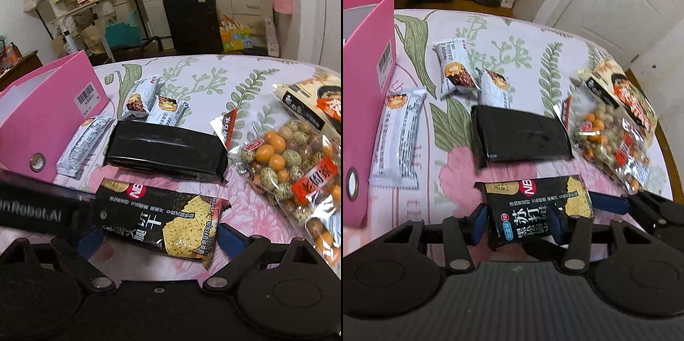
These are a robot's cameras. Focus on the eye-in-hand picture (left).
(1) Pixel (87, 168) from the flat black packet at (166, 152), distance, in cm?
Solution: 11.4
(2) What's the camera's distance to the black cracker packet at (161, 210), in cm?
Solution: 15.7
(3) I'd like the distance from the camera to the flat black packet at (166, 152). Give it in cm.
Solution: 18.5
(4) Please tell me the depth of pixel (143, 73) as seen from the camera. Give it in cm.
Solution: 35.6
